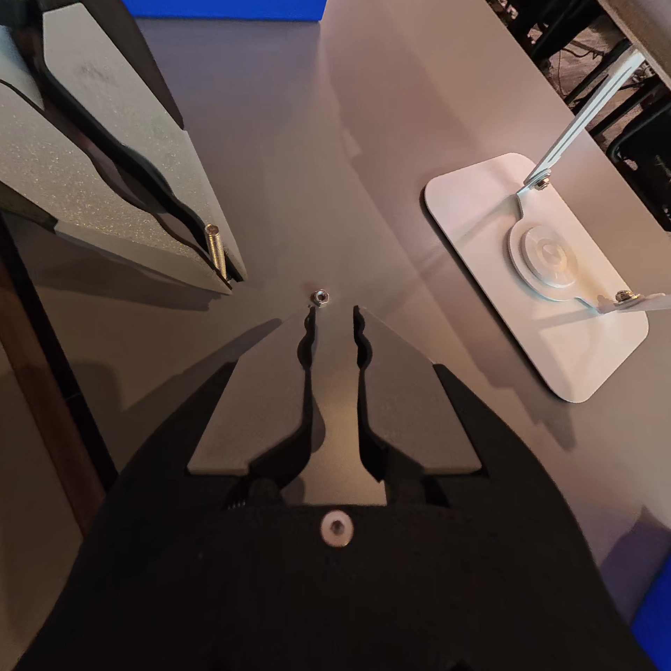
**Question:** How far back from the lens is the point at (640, 251)?
**Answer:** about 0.317 m

**Question:** What distance separates the point at (70, 174) from the camera?
**Answer:** about 0.094 m

**Question:** which of the point at (463, 486) and the point at (263, 64) does the camera see from farther away
**Answer:** the point at (263, 64)

**Question:** how far away is the point at (70, 174) from the point at (640, 251)
**Answer:** about 0.487 m

**Question:** Estimate the distance that separates the point at (517, 277) and the point at (462, 5).
**Answer:** about 0.398 m

